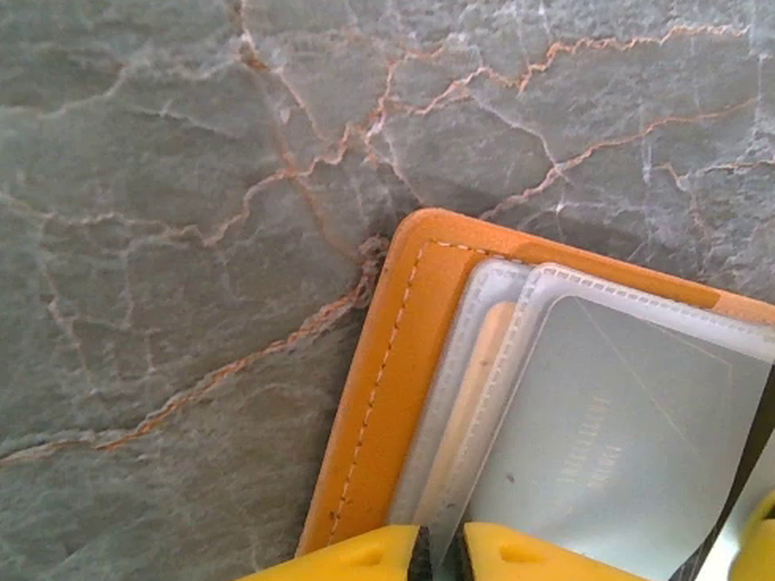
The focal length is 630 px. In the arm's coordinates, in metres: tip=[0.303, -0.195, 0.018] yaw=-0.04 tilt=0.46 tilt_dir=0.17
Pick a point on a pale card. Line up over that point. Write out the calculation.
Pale card: pixel (629, 432)
Spot straight below the gripper: (431, 540)
Gap right in the image ≈ 0.037 m
Gap up in the image ≈ 0.009 m
Image right, in the arm's axes = (cos(yaw), sin(yaw)) = (cos(-0.04), sin(-0.04)) = (0.999, -0.040)
Image up, in the arm's axes = (-sin(yaw), cos(yaw)) = (0.040, 0.999)
Move = gap right · image right + gap up · image up = 0.037 · (0.999, -0.040) + 0.009 · (0.040, 0.999) = (0.037, 0.008) m
Goal = tip + move = (0.303, -0.195) + (0.037, 0.008) = (0.340, -0.187) m
Length of the move = √(0.037² + 0.008²) = 0.038 m
Lined up to begin with (within 0.02 m)? 0.038 ≥ 0.02, so no
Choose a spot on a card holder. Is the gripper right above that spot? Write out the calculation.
Card holder: pixel (382, 390)
Spot straight below the gripper: (431, 540)
Gap right in the image ≈ -0.005 m
Gap up in the image ≈ 0.026 m
Image right, in the arm's axes = (cos(yaw), sin(yaw)) = (cos(-0.04), sin(-0.04)) = (0.999, -0.040)
Image up, in the arm's axes = (-sin(yaw), cos(yaw)) = (0.040, 0.999)
Move = gap right · image right + gap up · image up = -0.005 · (0.999, -0.040) + 0.026 · (0.040, 0.999) = (-0.004, 0.026) m
Goal = tip + move = (0.303, -0.195) + (-0.004, 0.026) = (0.299, -0.169) m
Length of the move = √((-0.004)² + 0.026²) = 0.026 m
Lined up (within 0.02 m)? 0.026 ≥ 0.02, so no
